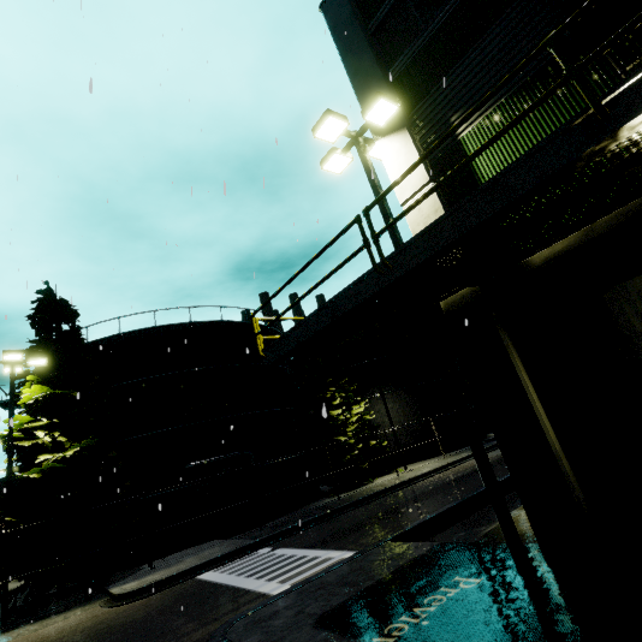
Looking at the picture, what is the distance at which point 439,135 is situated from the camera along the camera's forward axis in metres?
8.36

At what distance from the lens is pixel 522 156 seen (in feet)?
13.5

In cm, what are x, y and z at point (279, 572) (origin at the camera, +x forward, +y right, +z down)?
(1201, -126, 749)

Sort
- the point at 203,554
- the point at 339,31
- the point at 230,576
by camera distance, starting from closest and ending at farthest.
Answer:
the point at 339,31 → the point at 230,576 → the point at 203,554

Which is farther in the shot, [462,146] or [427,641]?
[462,146]

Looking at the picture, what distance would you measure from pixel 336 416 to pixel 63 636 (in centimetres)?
1933

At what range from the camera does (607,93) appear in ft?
11.5

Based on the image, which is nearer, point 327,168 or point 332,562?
point 327,168

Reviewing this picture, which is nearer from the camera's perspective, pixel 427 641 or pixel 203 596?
pixel 427 641

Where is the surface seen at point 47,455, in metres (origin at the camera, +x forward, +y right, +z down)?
(16.85, -11.89, 5.74)

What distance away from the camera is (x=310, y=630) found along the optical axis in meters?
6.90

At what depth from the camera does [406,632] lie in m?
5.95

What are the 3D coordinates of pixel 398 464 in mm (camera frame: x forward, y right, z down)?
(33046, 6413, 11824)

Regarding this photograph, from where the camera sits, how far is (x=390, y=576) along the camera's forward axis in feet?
27.5

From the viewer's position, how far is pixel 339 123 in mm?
8945

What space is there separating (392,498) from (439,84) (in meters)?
17.9

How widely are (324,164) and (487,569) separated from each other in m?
9.68

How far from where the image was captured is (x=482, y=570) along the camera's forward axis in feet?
24.3

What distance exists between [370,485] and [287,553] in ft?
43.1

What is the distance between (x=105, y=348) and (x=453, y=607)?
2248 centimetres

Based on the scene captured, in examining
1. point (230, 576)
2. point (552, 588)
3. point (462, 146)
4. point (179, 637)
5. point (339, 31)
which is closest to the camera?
point (552, 588)

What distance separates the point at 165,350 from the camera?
23093 mm

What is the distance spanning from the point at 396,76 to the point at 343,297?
6517 millimetres
